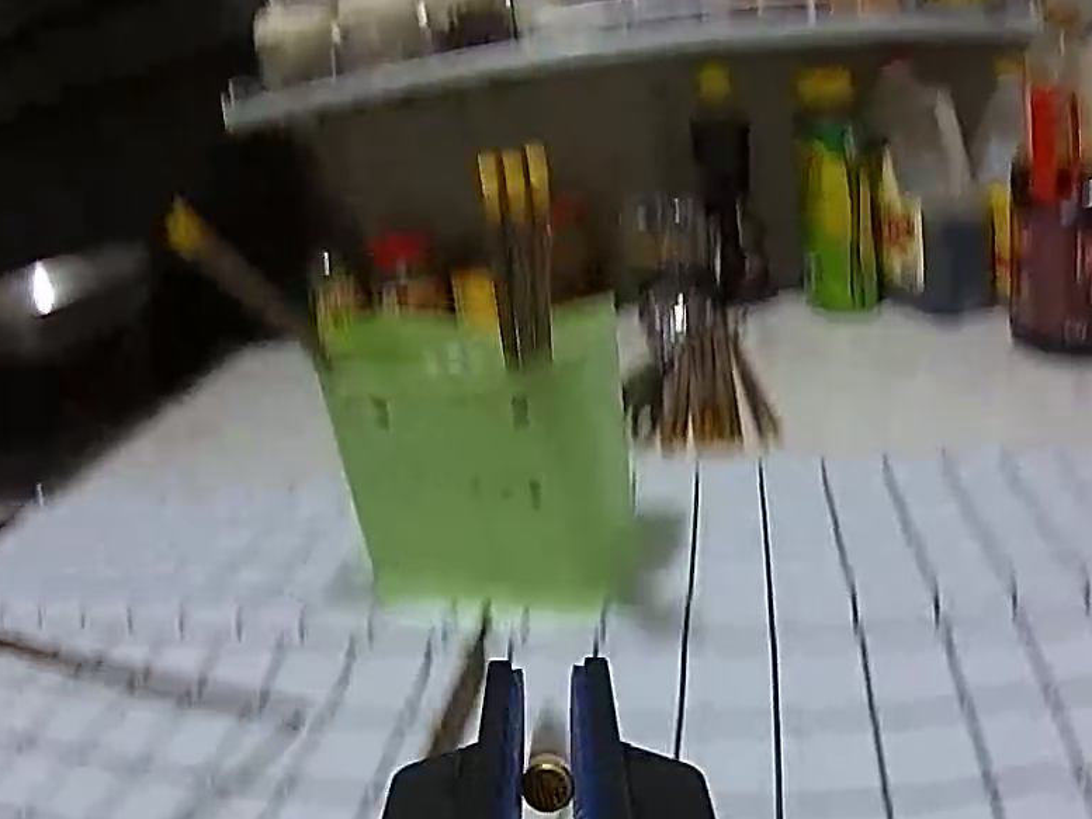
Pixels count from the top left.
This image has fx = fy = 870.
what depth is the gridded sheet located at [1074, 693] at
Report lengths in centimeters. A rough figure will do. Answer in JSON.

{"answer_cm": 30}

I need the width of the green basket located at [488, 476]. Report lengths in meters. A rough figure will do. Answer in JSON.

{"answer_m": 0.14}

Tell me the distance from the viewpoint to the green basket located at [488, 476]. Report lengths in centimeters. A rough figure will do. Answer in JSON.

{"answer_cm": 40}

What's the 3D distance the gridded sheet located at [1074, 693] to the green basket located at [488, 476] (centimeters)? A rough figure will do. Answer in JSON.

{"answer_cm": 28}

